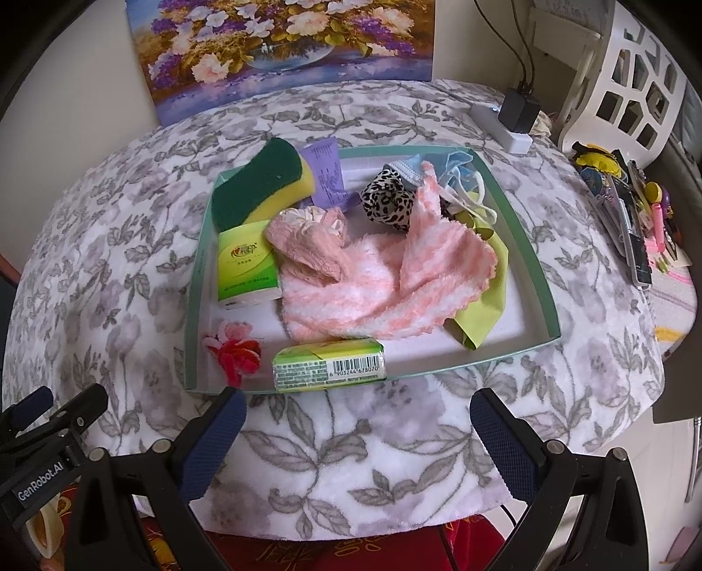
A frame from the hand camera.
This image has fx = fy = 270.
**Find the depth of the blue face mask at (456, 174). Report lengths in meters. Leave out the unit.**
0.187

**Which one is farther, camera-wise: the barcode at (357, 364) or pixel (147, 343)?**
pixel (147, 343)

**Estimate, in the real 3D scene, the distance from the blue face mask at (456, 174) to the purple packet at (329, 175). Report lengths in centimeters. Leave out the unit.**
11.5

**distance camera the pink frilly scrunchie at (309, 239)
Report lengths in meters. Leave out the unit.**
0.152

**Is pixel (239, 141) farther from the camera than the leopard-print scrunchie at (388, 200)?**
yes

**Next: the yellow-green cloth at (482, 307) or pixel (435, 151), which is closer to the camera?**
yellow-green cloth at (482, 307)

